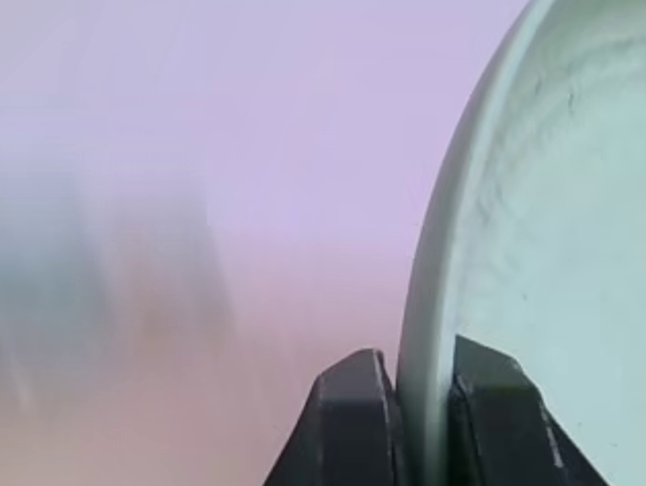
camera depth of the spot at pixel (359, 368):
8.0 centimeters
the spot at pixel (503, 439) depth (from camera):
7.1 centimeters
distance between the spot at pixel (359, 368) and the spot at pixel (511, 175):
5.7 centimeters
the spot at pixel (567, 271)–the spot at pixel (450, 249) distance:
5.7 centimeters
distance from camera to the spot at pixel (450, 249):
8.1 centimeters
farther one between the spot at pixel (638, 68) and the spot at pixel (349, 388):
the spot at pixel (638, 68)
